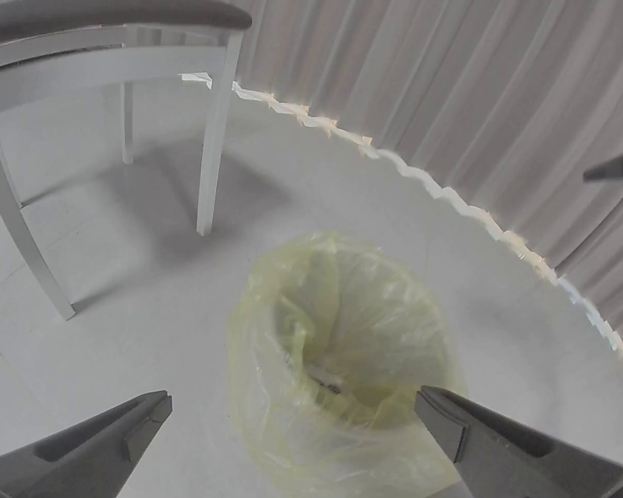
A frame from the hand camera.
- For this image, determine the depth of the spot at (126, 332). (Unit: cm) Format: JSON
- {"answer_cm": 37.9}
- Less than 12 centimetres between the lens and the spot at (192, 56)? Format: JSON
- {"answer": false}
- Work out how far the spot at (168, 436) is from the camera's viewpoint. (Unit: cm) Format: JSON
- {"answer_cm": 30.5}
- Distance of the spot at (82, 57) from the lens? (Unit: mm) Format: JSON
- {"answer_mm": 178}
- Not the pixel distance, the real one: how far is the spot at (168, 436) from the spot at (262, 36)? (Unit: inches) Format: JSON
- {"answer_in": 65.0}
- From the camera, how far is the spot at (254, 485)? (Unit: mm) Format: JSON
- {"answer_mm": 301}
